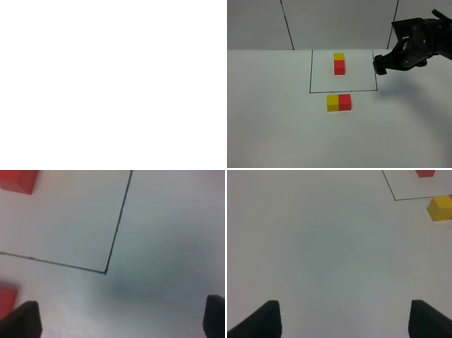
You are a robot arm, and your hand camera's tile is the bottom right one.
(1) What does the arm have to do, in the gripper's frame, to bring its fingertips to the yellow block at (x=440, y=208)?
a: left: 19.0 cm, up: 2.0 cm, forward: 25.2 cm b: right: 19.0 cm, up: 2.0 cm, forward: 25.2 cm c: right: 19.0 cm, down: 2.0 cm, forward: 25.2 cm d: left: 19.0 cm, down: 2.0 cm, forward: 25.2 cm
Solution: b
